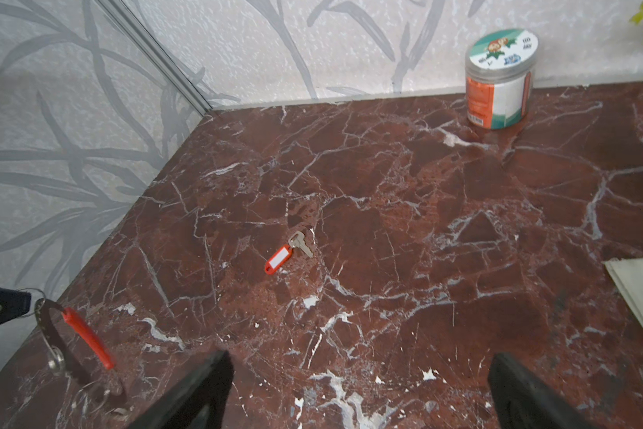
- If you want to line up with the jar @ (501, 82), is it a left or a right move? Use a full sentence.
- For alignment with the jar @ (501, 82), the direction of travel is right.
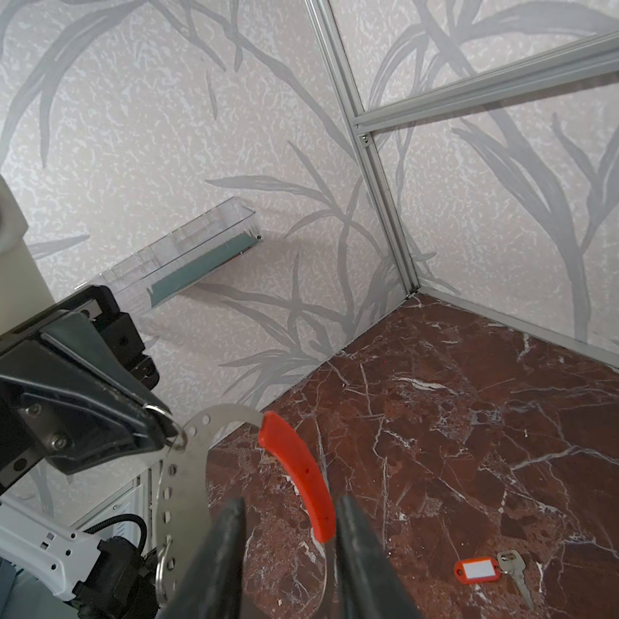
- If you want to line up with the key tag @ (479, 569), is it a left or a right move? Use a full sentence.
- For alignment with the key tag @ (479, 569), the direction of travel is right.
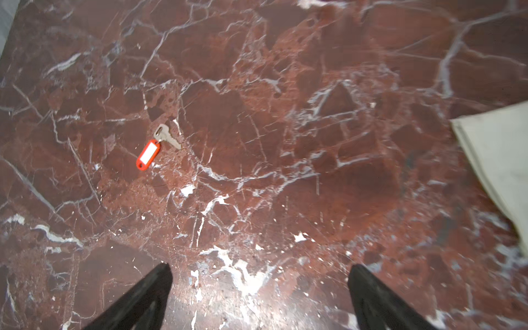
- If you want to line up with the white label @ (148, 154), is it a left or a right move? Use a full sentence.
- For alignment with the white label @ (148, 154), the direction of travel is left.
